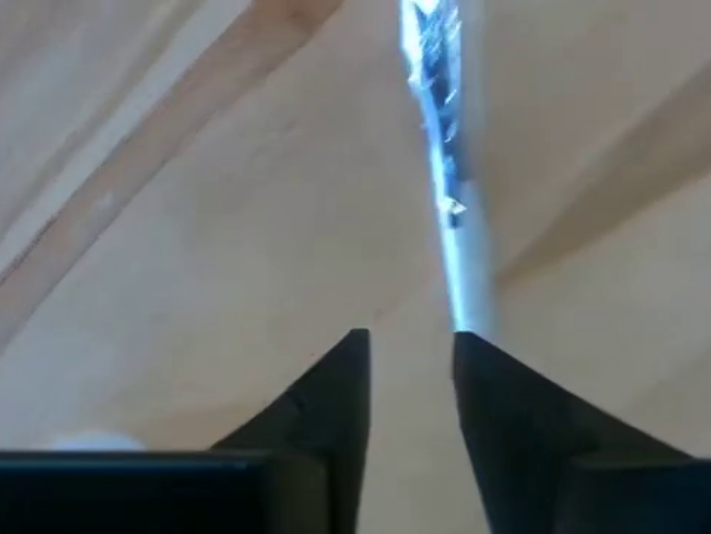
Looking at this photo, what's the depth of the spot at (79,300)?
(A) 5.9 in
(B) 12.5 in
(A)
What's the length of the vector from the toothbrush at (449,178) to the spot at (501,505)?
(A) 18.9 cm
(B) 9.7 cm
(B)
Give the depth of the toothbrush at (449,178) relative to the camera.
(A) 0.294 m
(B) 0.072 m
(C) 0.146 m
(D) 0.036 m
(C)
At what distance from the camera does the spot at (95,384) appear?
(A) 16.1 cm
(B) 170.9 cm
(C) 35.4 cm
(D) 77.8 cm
(A)
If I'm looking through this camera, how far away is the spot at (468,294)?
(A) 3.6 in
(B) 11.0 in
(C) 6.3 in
(C)
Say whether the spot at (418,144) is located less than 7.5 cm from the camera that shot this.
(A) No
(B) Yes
(A)
